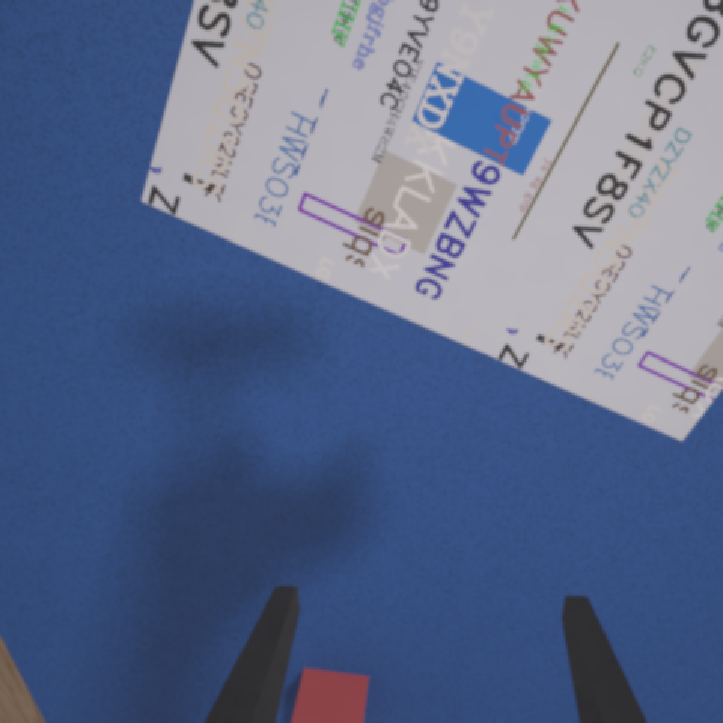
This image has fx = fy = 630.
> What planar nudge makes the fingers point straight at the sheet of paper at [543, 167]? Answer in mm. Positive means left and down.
-46, -51
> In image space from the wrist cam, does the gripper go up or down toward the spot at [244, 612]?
down
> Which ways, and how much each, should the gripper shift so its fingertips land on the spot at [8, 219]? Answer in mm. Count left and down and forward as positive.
204, -26, 203
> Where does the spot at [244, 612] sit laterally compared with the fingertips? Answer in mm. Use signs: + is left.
119
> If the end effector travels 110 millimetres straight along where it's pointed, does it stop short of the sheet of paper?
Yes
